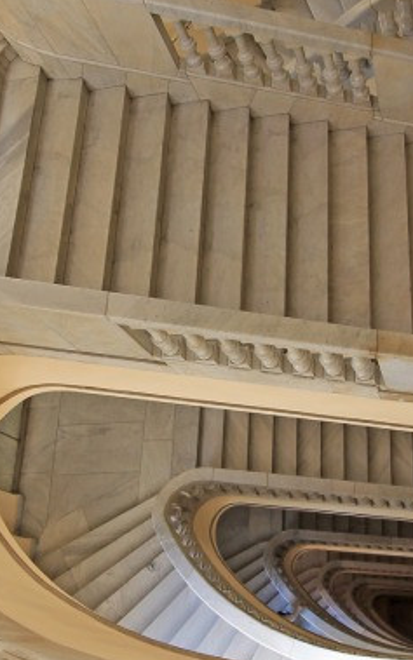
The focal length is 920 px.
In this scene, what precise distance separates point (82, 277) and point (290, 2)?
552 cm

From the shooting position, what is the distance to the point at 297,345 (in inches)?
185

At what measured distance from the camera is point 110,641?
3925mm

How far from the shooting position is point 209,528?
896cm

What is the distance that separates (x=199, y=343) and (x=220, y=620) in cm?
331

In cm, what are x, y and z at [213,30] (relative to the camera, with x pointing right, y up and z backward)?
(4, 160, -484)

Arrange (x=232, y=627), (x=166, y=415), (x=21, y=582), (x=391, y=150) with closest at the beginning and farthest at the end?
1. (x=21, y=582)
2. (x=391, y=150)
3. (x=232, y=627)
4. (x=166, y=415)

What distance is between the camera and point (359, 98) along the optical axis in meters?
5.37

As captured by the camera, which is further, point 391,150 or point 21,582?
point 391,150

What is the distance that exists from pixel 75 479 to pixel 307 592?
3426 millimetres

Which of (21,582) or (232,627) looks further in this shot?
(232,627)

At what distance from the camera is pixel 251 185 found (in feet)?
17.1

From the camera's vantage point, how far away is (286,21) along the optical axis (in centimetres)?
484

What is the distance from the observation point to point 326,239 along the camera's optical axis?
5.06 m

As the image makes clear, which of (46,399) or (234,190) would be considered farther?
(46,399)

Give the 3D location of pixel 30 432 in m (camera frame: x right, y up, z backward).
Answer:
(-1.87, -1.09, -9.74)

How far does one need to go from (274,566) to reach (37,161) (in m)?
6.73

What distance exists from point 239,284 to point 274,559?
20.9 ft

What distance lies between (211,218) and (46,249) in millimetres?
954

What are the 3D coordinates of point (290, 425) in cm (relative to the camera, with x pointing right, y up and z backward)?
(81, -92, -888)

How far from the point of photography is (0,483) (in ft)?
31.2

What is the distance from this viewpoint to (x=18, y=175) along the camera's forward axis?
4.68 metres

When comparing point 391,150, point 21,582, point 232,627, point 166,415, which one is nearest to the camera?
point 21,582
